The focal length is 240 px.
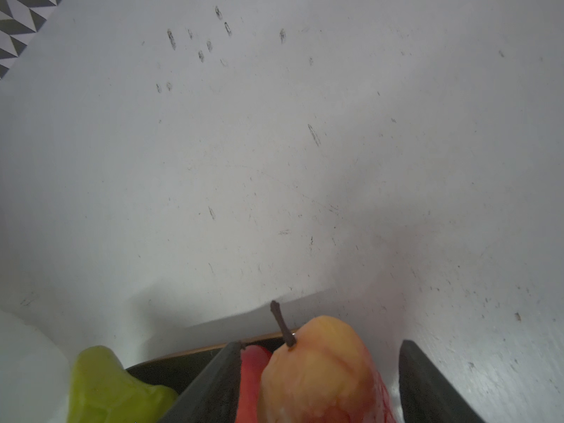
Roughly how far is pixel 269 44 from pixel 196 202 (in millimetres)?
119

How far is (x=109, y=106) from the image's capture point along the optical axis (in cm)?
24.3

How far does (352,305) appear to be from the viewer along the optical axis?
0.133m

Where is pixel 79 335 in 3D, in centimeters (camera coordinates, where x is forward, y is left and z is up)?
(23.4, 19.0, -10.9)

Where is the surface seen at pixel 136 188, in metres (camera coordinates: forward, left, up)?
(0.217, 0.127, 0.019)

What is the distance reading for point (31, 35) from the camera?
32.1 cm

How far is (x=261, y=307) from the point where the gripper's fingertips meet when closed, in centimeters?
6.8

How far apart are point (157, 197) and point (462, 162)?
0.708ft

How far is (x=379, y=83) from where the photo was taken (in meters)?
0.137

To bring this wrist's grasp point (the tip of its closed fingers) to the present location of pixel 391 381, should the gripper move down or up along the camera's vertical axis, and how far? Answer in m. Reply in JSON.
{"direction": "down", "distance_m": 0.032}

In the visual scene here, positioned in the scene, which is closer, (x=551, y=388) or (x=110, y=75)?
(x=551, y=388)

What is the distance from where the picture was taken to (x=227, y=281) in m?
0.169

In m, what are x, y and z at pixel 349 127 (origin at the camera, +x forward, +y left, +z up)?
(0.142, -0.041, 0.047)

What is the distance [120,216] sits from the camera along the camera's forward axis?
223 mm

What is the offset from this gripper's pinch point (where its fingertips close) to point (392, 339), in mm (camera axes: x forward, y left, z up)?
(30, -48, -12)

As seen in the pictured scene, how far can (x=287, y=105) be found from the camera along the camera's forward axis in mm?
161

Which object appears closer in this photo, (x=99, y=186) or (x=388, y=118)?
(x=388, y=118)

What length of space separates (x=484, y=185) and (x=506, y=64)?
57mm

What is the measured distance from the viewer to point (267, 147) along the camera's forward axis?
16.5 centimetres

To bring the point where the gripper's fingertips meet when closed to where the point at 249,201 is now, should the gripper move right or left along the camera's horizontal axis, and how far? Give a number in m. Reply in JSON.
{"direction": "left", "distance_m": 0.033}

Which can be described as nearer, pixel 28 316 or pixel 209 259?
pixel 209 259

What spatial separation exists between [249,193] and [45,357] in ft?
0.859

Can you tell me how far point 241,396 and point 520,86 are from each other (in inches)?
7.45

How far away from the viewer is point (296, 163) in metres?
0.155

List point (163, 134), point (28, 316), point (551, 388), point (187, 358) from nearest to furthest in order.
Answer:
1. point (551, 388)
2. point (187, 358)
3. point (163, 134)
4. point (28, 316)

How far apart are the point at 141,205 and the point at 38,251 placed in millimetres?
161

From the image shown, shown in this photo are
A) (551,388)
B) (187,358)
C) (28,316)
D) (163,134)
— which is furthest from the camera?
(28,316)
